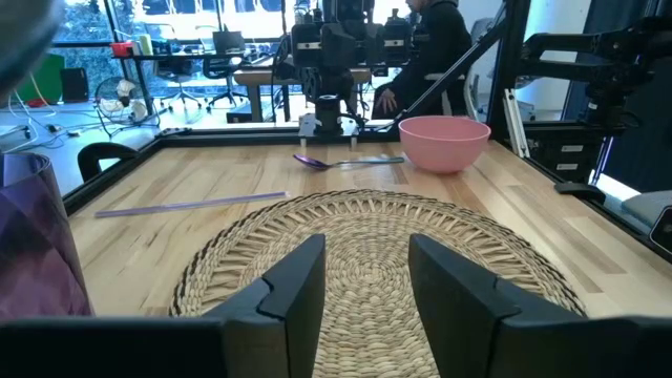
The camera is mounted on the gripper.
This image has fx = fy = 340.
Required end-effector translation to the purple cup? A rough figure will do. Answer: Left: 209 millimeters, then down: 84 millimeters, then forward: 93 millimeters.
